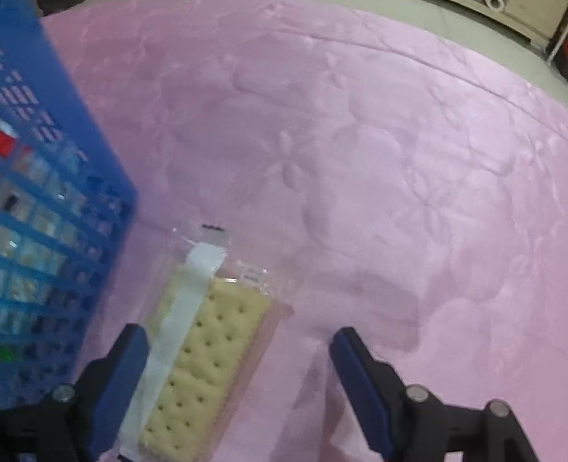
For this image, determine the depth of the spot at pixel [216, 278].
Roughly 5.0 in

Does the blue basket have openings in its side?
Yes, the side of the blue basket has many openings.

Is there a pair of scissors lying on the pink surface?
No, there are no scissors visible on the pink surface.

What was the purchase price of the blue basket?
The price of the basket cannot be determined from the photo.

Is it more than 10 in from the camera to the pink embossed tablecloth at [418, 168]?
No

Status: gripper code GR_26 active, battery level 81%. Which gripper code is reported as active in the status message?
The active gripper code is GR_26.

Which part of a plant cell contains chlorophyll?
The chloroplast

